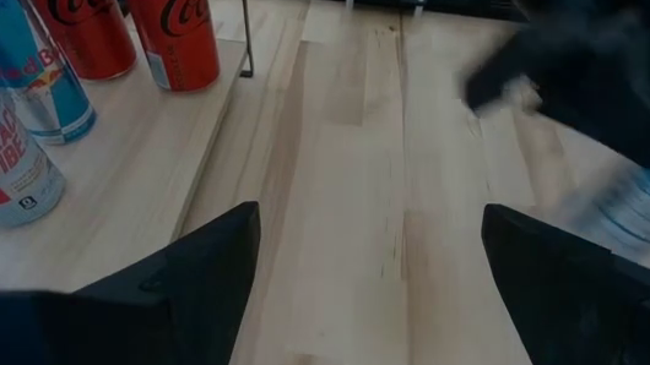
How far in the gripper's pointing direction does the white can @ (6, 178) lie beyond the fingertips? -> 13.7 cm from the fingertips.
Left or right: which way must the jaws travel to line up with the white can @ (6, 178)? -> Going by the photo, left.
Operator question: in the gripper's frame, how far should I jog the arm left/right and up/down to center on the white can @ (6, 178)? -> Move the gripper 23.1 cm to the left and 4.4 cm down.
